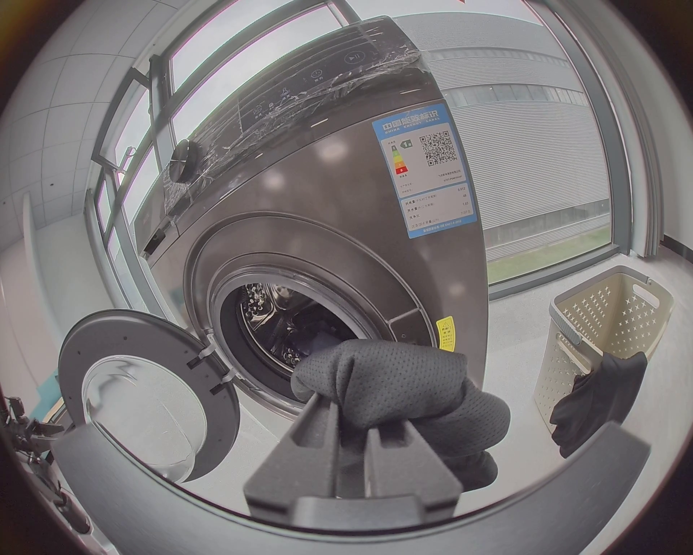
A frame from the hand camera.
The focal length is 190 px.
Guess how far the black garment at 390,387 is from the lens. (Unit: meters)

Maybe 0.067 meters.

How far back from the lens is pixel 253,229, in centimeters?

The depth is 20.5 centimeters.

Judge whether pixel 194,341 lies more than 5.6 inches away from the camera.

yes

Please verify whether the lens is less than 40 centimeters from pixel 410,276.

yes

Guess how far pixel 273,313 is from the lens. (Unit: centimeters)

Close to 63.0 centimeters.

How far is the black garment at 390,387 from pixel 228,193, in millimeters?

Roughly 241 millimeters.

